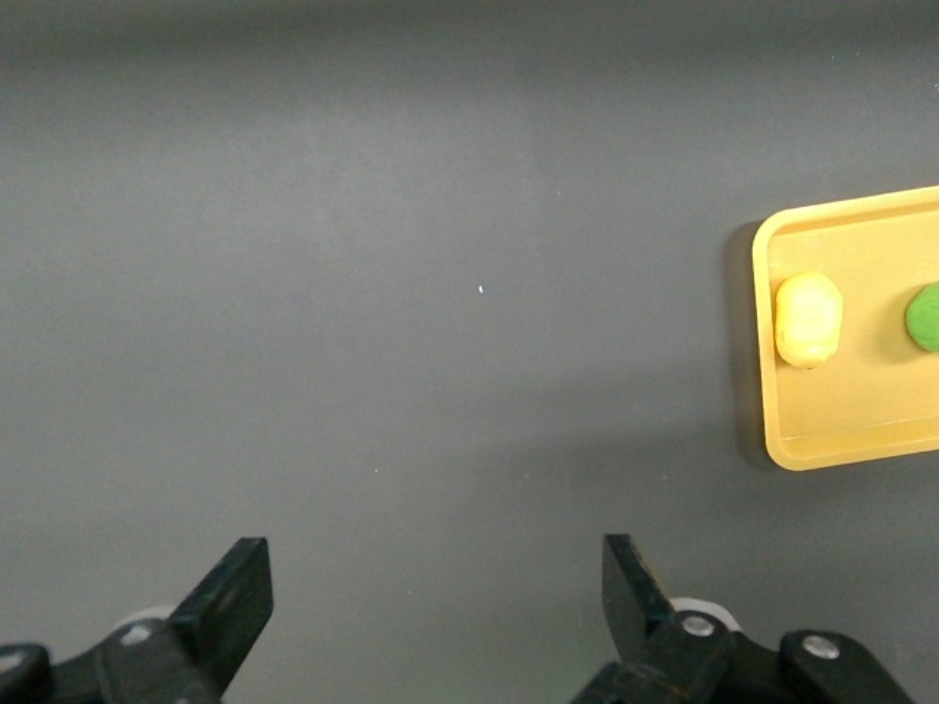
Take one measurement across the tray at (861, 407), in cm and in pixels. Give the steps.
Physical size ≈ 26.2 cm
Edges: (843, 202), (862, 459)
Apparent size = sqrt((862 - 843)^2 + (459 - 202)^2) = 258 px
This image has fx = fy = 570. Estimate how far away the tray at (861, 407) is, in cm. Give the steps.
Depth = focal length * physical size / apparent size = 570 * 26.2 / 258 = 57.9 cm
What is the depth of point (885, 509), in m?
0.617
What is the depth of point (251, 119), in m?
0.541
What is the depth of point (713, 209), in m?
0.560
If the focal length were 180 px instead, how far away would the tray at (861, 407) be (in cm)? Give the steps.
Depth = focal length * physical size / apparent size = 180 * 26.2 / 258 = 18.3 cm
